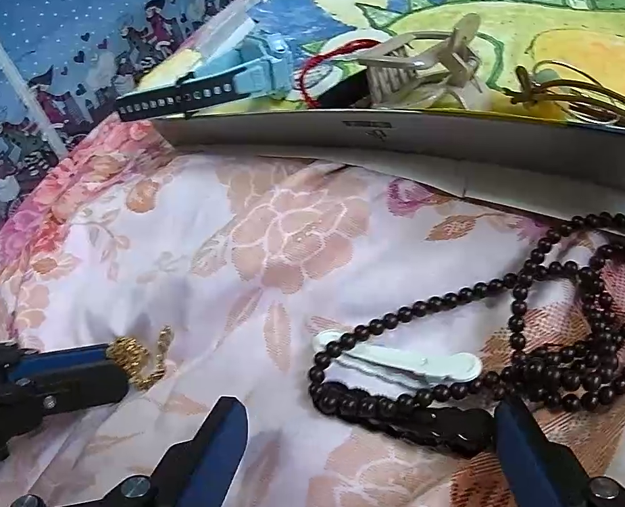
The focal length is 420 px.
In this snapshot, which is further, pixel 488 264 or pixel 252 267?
pixel 252 267

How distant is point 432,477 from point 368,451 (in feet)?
0.07

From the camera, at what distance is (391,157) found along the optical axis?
7.32 inches

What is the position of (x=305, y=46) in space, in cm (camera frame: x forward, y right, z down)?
(29.1, -0.9, -15.9)

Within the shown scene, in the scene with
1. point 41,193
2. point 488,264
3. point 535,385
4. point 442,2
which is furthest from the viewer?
point 41,193

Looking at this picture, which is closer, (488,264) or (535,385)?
(535,385)

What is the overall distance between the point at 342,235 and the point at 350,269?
1.5 centimetres

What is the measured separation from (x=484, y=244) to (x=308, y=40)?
231mm

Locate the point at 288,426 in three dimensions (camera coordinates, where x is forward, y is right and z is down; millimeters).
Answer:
(124, -8, 55)

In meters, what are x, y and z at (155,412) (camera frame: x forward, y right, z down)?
(0.148, -0.064, 0.061)

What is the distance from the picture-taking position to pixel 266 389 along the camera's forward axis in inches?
5.53

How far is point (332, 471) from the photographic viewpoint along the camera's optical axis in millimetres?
110

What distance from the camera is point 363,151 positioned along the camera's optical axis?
193 mm

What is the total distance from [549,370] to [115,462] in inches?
6.18

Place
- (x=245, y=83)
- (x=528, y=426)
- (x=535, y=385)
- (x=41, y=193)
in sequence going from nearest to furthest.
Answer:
(x=528, y=426) → (x=535, y=385) → (x=245, y=83) → (x=41, y=193)

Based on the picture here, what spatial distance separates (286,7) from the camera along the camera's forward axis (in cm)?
33.5

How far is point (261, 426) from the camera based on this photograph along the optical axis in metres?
0.13

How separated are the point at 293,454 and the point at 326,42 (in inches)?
10.86

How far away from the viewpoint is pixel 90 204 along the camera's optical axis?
0.859 feet

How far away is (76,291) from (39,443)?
98 mm

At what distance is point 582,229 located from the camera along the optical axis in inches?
5.30

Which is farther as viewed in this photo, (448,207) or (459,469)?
(448,207)

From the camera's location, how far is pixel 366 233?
173 mm
